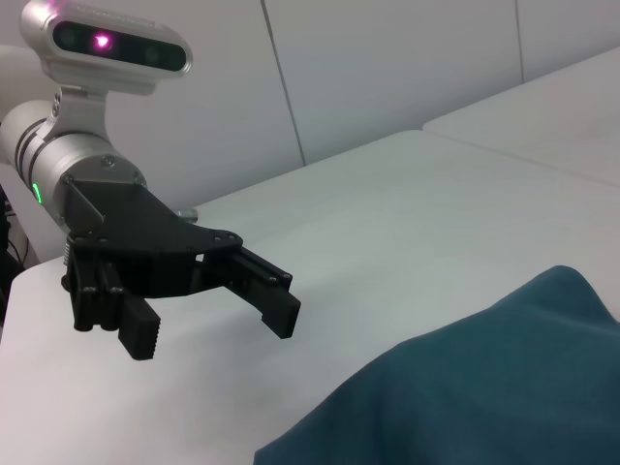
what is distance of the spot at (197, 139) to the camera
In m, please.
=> 0.828
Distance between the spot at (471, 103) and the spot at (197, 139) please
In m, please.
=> 0.445
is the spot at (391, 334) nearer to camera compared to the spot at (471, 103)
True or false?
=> True
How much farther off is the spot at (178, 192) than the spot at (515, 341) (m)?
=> 0.516
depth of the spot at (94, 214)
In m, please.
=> 0.328
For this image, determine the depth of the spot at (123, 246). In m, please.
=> 0.295
